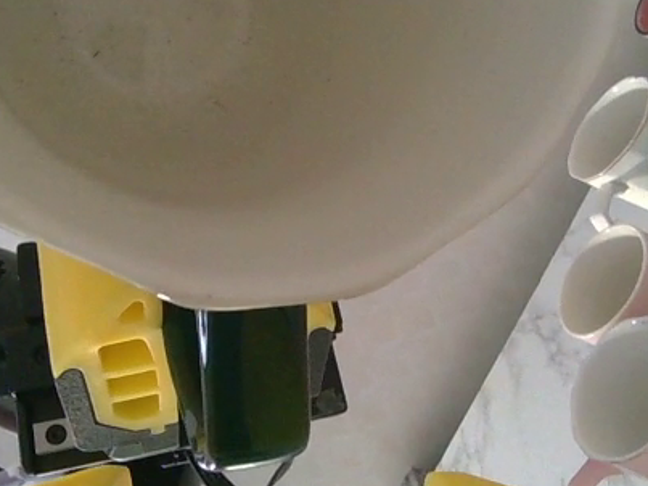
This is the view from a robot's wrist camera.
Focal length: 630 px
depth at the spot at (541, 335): 0.665 m.
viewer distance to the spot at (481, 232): 0.745 m.
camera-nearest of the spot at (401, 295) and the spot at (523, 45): The spot at (523, 45).
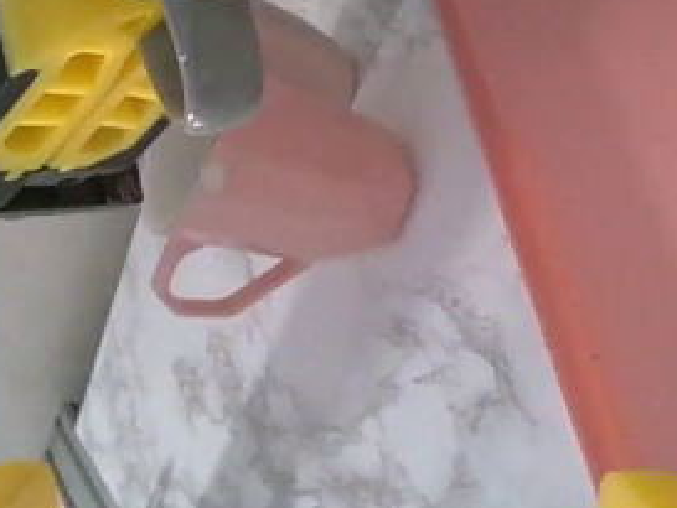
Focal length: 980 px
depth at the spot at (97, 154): 0.215 m.
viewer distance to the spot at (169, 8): 0.159 m.
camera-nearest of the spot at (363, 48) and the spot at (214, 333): The spot at (363, 48).
